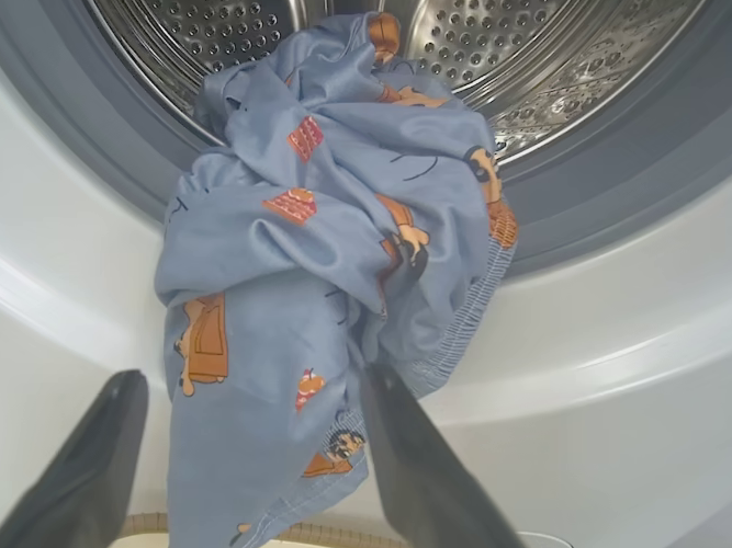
Which is closer to where the photo was taken from, the spot at pixel (289, 182) or the spot at pixel (288, 68)?
(A) the spot at pixel (288, 68) (B) the spot at pixel (289, 182)
B
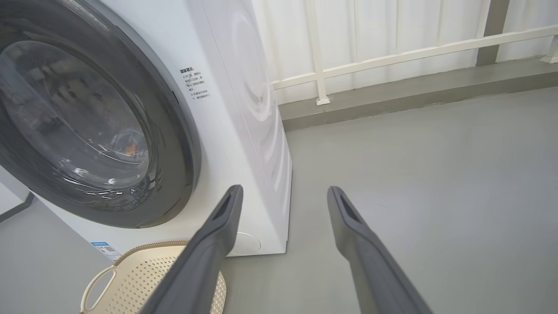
Which is closer to where the photo was taken from, the spot at pixel (477, 94) or the spot at pixel (461, 278)?
(A) the spot at pixel (477, 94) (B) the spot at pixel (461, 278)
B
